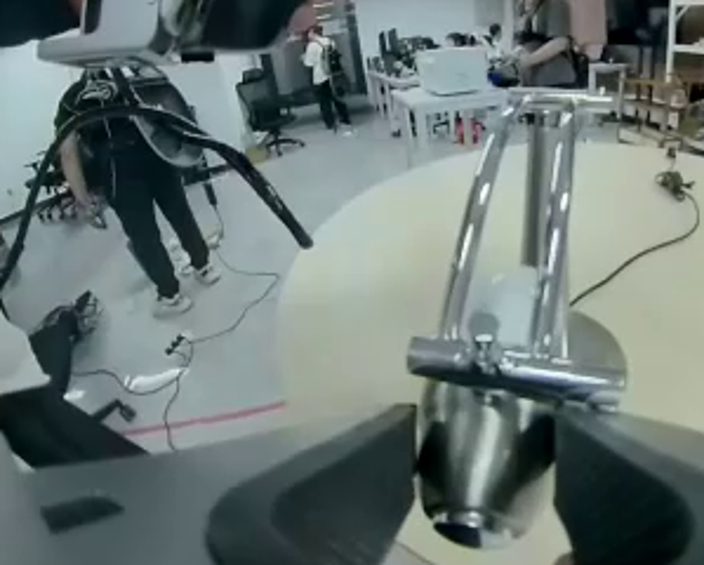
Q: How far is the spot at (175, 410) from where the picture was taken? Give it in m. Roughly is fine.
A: 1.5m
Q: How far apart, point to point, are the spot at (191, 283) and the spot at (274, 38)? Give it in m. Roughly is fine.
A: 2.2m
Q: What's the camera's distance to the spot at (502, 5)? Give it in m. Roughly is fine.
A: 3.9m
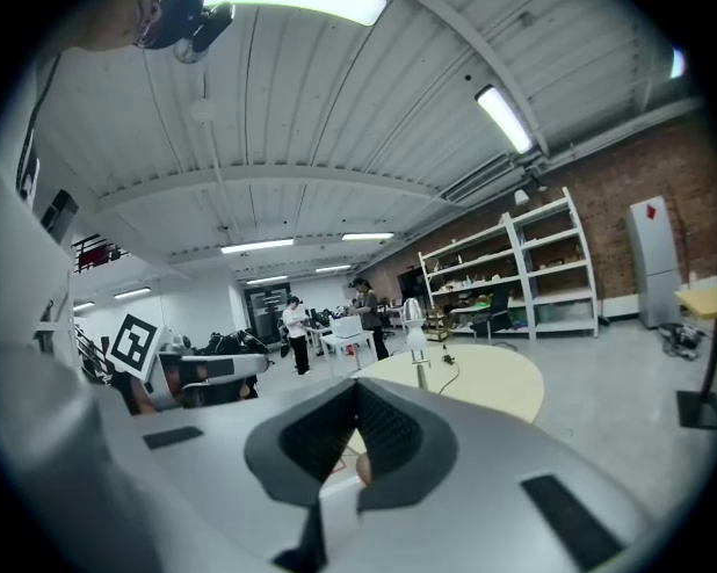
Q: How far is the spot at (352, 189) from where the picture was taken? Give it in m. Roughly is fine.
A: 2.4m
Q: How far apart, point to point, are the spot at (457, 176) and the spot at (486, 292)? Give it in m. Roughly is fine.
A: 2.2m
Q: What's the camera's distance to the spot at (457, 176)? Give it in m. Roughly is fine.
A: 2.5m
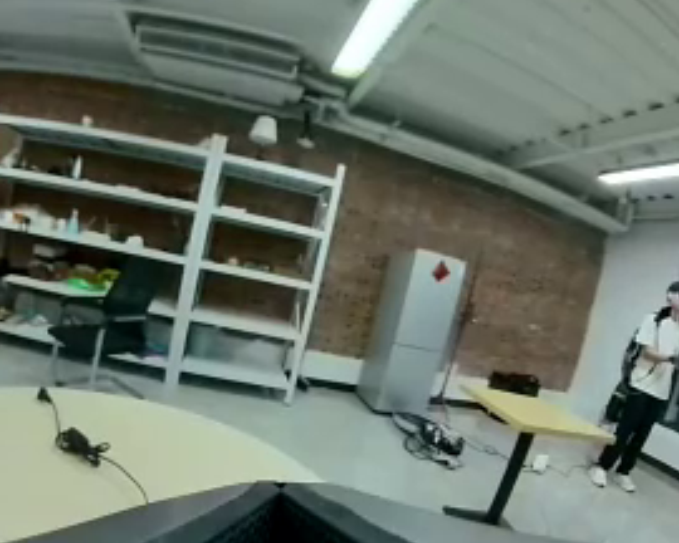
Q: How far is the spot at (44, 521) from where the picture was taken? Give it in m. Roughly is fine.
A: 0.3m
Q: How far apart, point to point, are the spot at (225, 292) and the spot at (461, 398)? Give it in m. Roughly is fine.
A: 2.8m
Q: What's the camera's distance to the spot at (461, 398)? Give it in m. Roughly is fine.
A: 4.1m
